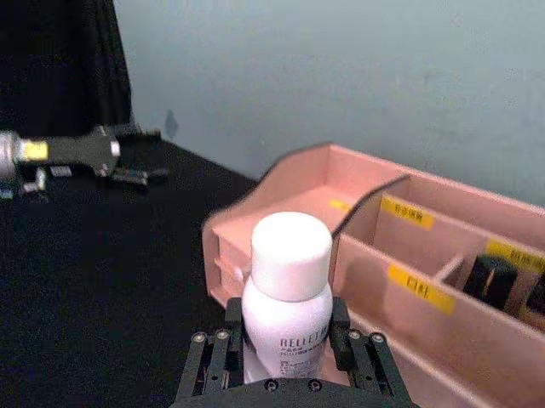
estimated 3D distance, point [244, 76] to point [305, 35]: 6.0 in.
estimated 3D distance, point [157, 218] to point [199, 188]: 4.9 in.
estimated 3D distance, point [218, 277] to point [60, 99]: 30.4 in.
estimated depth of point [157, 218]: 20.0 in.
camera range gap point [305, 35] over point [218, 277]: 4.7 in.
